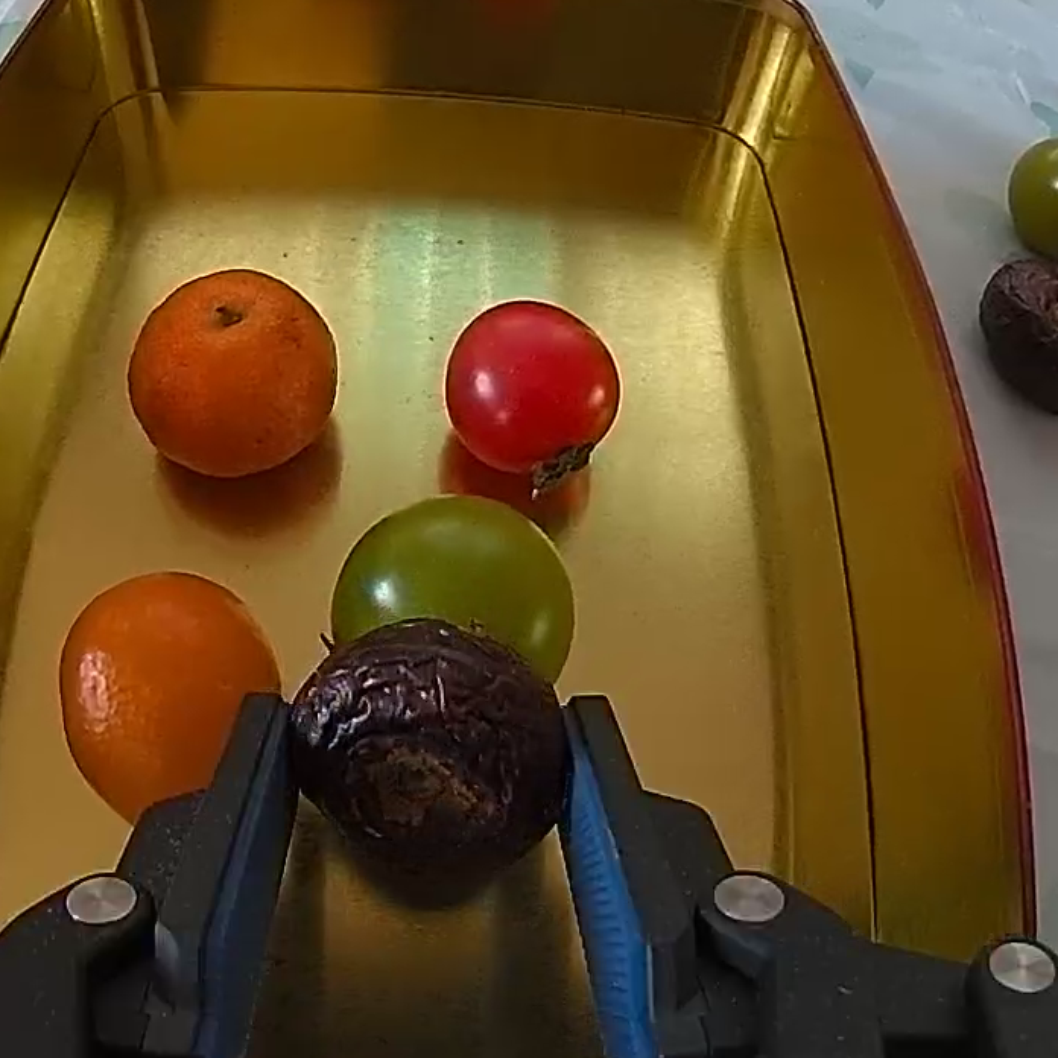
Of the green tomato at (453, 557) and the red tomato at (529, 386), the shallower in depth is the green tomato.
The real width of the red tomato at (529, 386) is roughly 0.03 meters.
